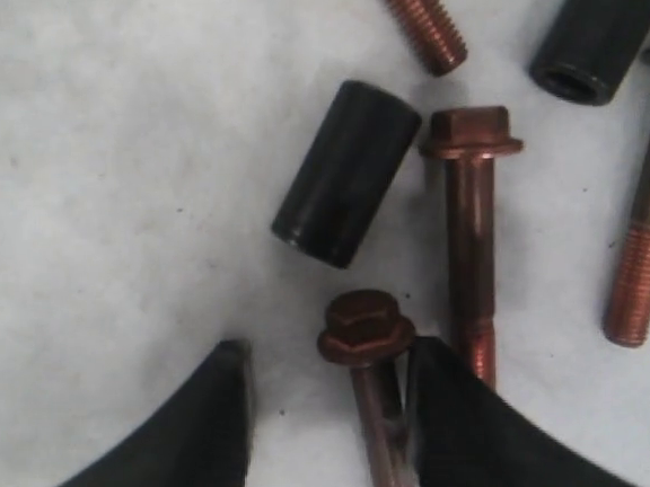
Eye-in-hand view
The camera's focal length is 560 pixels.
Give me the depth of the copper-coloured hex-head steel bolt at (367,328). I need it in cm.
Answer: 11.2 cm
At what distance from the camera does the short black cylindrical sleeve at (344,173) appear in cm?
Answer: 10.0 cm
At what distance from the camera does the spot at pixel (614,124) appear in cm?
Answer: 12.8 cm
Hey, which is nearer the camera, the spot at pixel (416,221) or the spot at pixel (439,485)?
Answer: The spot at pixel (439,485)
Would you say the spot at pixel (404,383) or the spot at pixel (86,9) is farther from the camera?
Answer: The spot at pixel (404,383)
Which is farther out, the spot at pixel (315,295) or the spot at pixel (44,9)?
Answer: The spot at pixel (315,295)
